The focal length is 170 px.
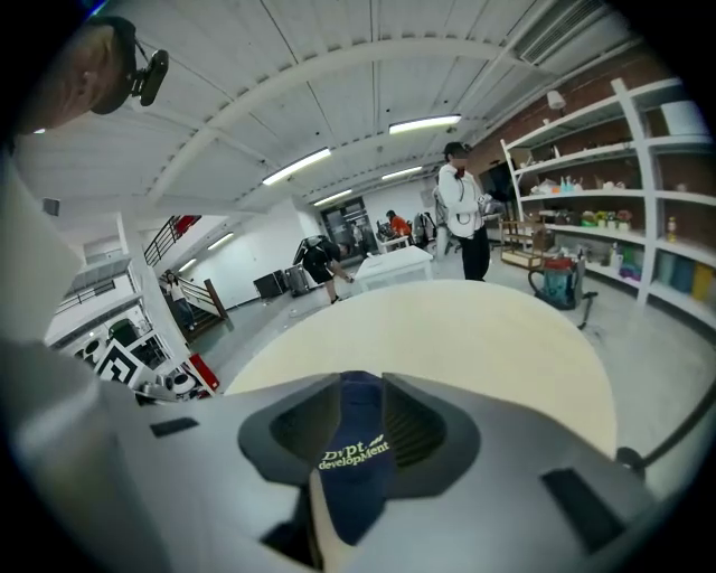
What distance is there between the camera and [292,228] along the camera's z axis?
4051 millimetres

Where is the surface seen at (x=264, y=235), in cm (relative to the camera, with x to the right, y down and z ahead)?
(-250.2, -143.3, 406.6)

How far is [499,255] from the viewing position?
2670 mm

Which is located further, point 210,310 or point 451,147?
point 210,310

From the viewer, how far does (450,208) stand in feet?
4.491

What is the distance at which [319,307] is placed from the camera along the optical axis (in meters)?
3.355

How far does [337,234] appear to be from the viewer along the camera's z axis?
4.749m

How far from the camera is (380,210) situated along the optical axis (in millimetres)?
4630

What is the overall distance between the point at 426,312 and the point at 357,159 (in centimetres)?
427.1

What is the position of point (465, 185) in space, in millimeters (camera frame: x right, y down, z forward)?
(985, -953, 1251)

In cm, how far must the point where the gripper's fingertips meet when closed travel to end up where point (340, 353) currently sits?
39.9

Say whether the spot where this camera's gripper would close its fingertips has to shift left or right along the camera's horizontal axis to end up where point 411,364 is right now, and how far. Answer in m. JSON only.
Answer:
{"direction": "right", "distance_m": 0.127}

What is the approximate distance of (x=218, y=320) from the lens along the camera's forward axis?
407.7 cm

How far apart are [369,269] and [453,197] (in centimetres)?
103.1

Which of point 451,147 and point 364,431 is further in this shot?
point 451,147

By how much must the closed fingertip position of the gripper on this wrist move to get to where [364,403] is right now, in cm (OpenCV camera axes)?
(1.5, 11.0, 10.8)

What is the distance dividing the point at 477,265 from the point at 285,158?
11.345ft

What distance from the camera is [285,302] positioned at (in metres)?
4.561

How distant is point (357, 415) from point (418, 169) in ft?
18.580

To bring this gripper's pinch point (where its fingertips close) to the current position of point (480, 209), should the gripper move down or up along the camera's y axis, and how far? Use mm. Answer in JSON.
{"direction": "up", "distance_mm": 785}

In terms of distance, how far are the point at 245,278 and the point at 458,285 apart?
5278 mm

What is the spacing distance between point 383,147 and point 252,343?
190.46 inches

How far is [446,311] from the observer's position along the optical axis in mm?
498

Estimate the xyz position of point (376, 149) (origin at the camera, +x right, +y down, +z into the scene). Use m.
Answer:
(0.405, -3.126, 3.135)

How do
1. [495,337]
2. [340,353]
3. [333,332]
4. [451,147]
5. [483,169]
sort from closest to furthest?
1. [495,337]
2. [340,353]
3. [333,332]
4. [451,147]
5. [483,169]

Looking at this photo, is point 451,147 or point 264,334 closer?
point 451,147

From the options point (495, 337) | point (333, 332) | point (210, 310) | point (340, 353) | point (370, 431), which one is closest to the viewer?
point (370, 431)
